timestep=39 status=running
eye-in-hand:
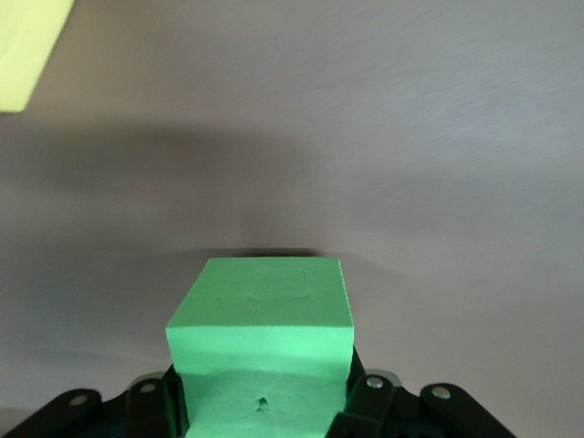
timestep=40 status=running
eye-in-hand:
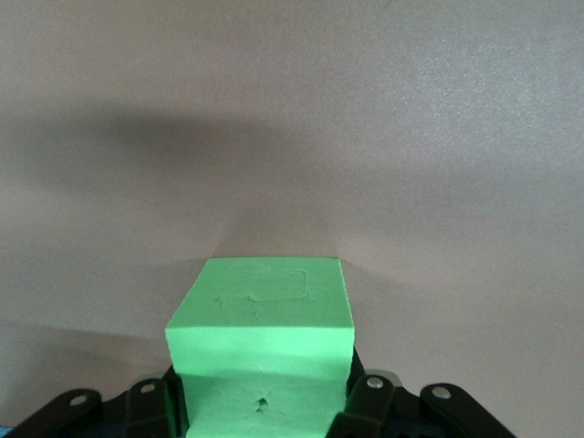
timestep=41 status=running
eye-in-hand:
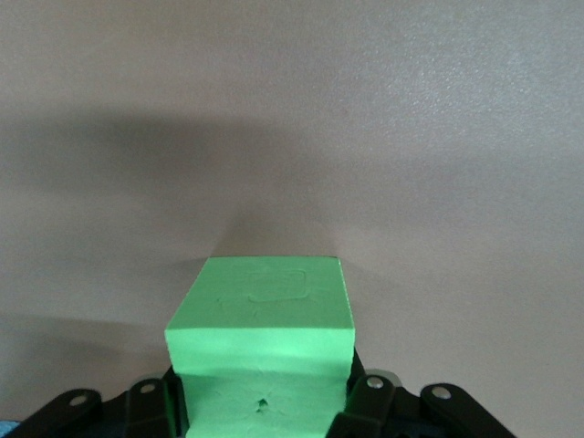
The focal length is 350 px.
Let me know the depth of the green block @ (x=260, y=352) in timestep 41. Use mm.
113mm.

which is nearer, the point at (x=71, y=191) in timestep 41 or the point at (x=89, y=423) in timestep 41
The point at (x=89, y=423) in timestep 41.

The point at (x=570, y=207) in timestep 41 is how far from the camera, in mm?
158mm.

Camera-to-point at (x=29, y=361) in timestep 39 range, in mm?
202mm.

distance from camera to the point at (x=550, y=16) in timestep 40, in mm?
137mm.

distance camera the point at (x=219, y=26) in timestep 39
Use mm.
159mm.

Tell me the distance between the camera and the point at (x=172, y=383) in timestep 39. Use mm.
118mm.

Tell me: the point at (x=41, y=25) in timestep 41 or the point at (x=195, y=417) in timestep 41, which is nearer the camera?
The point at (x=195, y=417) in timestep 41.

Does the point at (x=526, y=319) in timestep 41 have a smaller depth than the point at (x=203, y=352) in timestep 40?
No.

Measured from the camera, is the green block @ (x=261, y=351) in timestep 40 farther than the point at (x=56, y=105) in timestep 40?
No.

